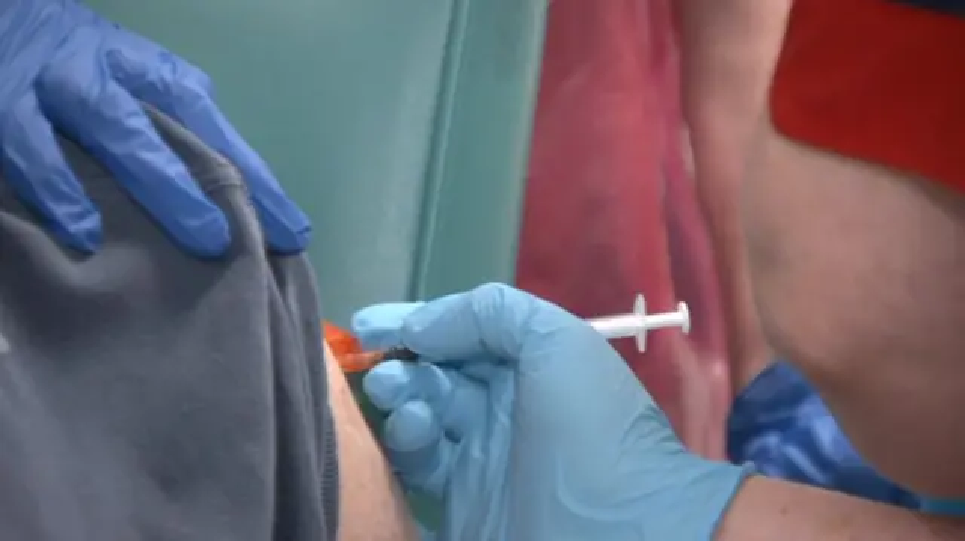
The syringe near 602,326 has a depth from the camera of 67.2 cm.
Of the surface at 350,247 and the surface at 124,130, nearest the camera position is the surface at 124,130.
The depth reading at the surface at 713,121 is 76.6 cm.
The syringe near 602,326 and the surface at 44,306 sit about 23.6 cm from each other.
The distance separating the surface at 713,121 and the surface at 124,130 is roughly 32.0 cm.
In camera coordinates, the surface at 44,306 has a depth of 49.5 cm.
